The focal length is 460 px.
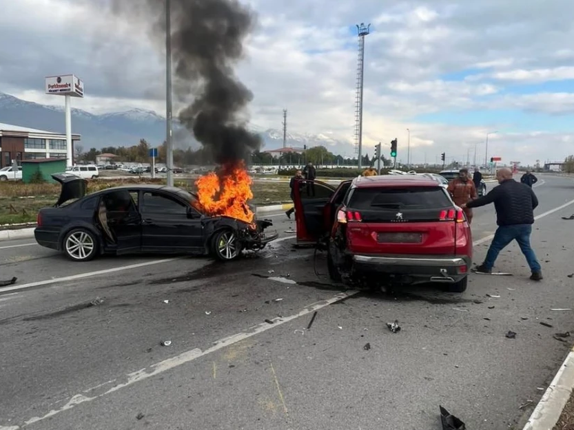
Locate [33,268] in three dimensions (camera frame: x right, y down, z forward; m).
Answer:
(-4.00, 0.85, 7.01)

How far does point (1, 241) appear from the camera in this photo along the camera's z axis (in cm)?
999

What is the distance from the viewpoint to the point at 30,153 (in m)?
70.8

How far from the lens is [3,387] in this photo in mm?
3219

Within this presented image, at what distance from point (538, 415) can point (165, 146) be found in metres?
13.4

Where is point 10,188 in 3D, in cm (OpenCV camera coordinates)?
(-1470, -140, 2355)

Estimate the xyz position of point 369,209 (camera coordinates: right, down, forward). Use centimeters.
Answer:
(98, -7, 564)

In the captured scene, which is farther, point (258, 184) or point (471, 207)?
point (258, 184)

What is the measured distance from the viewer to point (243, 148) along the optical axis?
1086 centimetres

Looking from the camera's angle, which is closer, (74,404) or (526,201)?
(74,404)

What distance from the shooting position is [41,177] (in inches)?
1189

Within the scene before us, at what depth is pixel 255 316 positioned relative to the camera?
16.0ft

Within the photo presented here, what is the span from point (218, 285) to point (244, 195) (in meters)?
2.99

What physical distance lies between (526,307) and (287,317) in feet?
9.14

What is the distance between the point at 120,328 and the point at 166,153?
35.8 ft

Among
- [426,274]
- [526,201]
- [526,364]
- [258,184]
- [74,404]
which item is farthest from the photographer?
[258,184]

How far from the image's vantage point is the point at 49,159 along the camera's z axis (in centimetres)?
3133

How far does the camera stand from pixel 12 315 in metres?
4.77

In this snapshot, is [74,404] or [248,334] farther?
[248,334]

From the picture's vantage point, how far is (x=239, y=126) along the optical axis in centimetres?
1117

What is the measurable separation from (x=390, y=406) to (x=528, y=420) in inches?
31.7

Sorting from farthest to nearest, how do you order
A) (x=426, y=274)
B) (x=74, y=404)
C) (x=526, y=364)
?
(x=426, y=274) → (x=526, y=364) → (x=74, y=404)

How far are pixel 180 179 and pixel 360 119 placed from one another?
93.8 ft
